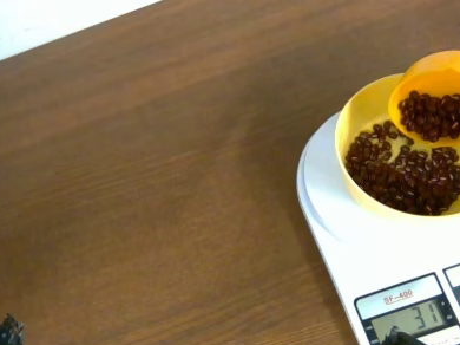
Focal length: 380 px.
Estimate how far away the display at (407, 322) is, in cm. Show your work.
True span ≈ 5.0 cm
Edge pixels: (376, 333), (438, 312)
Span in pixels = √((438 − 376)² + (333 − 312)²) = 65 px
Depth = focal length × true span / span in pixels = 380 × 5.0 / 65 = 29.2 cm
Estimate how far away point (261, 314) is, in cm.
33.1
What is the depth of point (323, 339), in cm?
31.5
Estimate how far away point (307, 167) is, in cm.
33.6
